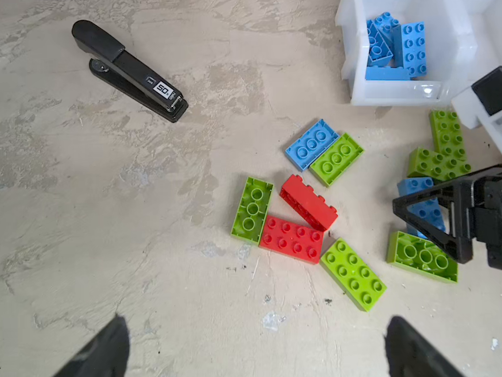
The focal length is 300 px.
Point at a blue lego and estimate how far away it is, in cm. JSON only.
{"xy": [380, 55], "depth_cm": 40.7}
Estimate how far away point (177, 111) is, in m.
0.378
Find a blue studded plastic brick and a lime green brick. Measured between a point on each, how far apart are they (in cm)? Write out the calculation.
Blue studded plastic brick: at (306, 149), depth ≈ 35.8 cm
Lime green brick: at (342, 261), depth ≈ 30.5 cm
Gap in the image plane ≈ 11.3 cm
Depth gap = 35.8 - 30.5 = 5.3 cm
Total distance = sqrt(gap in the image plane^2 + depth gap^2) = sqrt(11.3^2 + 5.3^2) = 12.5 cm
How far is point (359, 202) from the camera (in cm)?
34.8
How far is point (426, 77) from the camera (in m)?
0.394
